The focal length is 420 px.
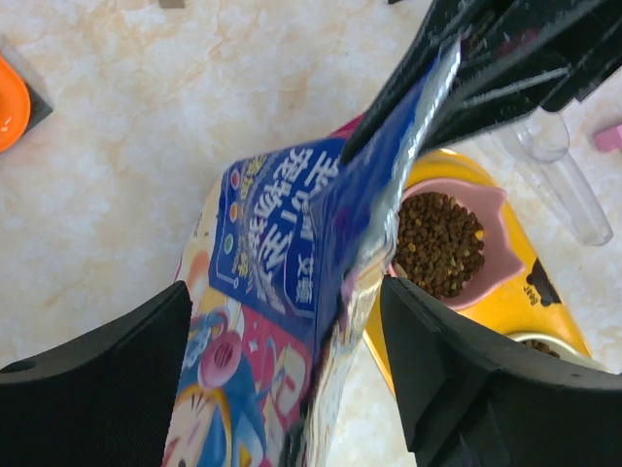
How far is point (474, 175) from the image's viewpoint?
42.7cm

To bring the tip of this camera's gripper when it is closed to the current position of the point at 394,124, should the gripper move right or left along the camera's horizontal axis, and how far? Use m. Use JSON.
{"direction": "right", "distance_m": 0.032}

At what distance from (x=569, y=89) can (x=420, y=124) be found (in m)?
0.07

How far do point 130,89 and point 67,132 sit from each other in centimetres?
7.7

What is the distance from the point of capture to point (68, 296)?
39.3 cm

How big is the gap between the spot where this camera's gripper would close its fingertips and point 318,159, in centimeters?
7.7

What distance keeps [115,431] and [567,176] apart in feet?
1.75

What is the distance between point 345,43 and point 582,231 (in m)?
0.34

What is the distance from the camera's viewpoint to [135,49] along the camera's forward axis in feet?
1.39

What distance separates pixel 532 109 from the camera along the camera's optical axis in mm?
163

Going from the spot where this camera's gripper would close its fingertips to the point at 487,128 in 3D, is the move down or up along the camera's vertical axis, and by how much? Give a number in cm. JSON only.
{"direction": "up", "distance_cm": 5.9}

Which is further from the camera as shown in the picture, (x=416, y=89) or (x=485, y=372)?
(x=416, y=89)

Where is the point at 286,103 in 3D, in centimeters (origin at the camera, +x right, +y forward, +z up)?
(-2.7, 44.5, 13.8)

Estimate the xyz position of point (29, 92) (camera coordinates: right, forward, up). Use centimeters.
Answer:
(-27.4, 39.2, 13.7)

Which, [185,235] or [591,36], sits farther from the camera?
[185,235]

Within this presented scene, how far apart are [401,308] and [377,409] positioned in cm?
33.8

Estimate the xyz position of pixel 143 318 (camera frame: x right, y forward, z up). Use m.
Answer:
(-0.042, 0.103, -0.021)

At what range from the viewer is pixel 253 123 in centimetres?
43.7

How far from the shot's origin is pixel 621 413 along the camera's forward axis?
0.05 metres

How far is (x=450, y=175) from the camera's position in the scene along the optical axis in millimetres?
420

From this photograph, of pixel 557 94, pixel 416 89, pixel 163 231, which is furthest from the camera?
pixel 163 231

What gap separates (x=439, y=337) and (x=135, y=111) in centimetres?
40.9

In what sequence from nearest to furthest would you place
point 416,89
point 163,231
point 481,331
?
point 481,331 → point 416,89 → point 163,231

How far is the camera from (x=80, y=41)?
0.42 meters

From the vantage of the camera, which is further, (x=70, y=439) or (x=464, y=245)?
(x=464, y=245)

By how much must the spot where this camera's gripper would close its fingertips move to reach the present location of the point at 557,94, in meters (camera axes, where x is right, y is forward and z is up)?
(0.098, 0.008, 0.070)

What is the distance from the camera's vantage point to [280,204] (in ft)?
0.68
